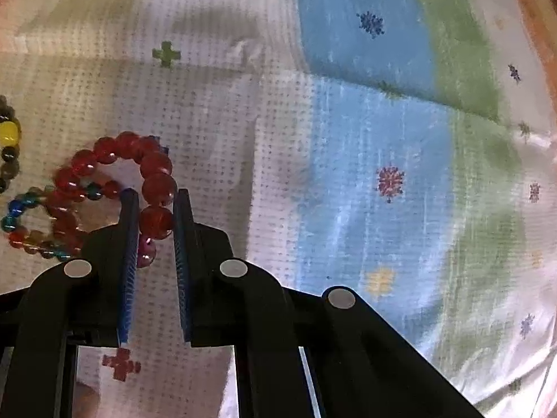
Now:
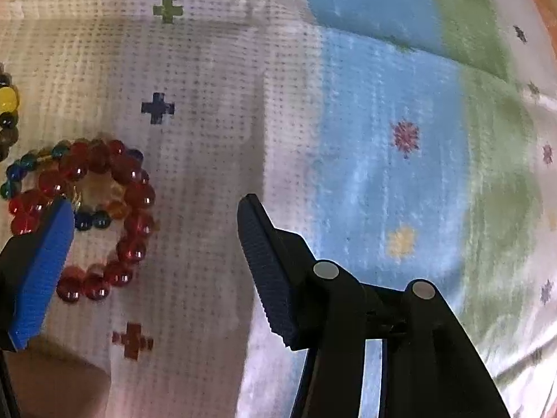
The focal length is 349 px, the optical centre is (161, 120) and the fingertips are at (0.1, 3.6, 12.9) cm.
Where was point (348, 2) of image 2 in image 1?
[343, 47]
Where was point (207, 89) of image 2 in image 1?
[200, 135]
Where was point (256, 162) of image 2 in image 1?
[243, 206]
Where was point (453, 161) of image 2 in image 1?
[436, 205]
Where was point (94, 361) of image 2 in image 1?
[85, 381]
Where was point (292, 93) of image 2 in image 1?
[281, 140]
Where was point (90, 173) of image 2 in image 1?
[87, 211]
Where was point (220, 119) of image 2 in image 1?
[212, 164]
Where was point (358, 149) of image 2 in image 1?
[342, 194]
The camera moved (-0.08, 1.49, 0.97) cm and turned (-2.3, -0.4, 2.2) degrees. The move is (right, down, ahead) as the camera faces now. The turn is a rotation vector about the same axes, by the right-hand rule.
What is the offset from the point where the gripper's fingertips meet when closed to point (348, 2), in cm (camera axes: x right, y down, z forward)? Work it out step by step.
Match in image 1: (343, 47)
Lens distortion: too large to triangulate
Depth by eye ≈ 19.0 cm
Right of the camera ≈ 11.9 cm
Down from the camera ≈ -7.5 cm
From the fingertips = (right, down, depth) - fingertips = (11.9, -7.5, 19.0) - (0.1, 3.6, 12.9) = (11.8, -11.1, 6.1) cm
Is that point where the fingertips would close? no
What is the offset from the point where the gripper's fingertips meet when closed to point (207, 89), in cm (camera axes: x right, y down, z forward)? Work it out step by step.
Match in image 1: (200, 135)
Lens distortion: small
With the camera's turn undone = (200, 135) rotated by (2.3, 0.4, -2.2) degrees = (203, 119)
Parallax in y = 119 - 89 = 30 px
Pixels from centre = 119 - 120 = -1 px
Depth = (focal length * move down - pixels from centre * move ahead) / parallax = (349 * 1.49 - (-1) * 0.97) / 30 = (520.01 - (-0.97)) / 30 = 520.98 / 30 = 17.4 cm
Right of the camera = (x - centre x) * depth / focal length = (207 - 161) * 17.4 / 349 = 2.3 cm
Down from the camera = (y - centre y) * depth / focal length = (89 - 120) * 17.4 / 349 = -1.5 cm
From the fingertips = (right, down, depth) - fingertips = (2.3, -1.5, 17.4) - (0.1, 3.6, 12.9) = (2.2, -5.1, 4.5) cm
Is that point where the fingertips would close? no
